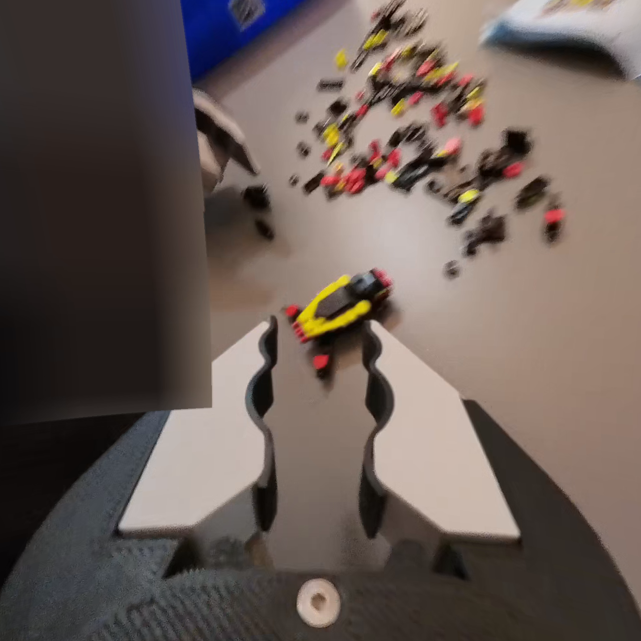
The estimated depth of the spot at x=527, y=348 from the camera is 0.184 m.
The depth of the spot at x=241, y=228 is 0.324 m.
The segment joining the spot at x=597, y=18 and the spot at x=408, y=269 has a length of 0.203 m.
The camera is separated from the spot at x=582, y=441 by 0.155 m.
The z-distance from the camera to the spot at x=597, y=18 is 0.253 m.
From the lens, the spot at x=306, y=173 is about 0.326 m away.
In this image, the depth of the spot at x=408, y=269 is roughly 0.236 m.
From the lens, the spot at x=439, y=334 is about 0.206 m away.
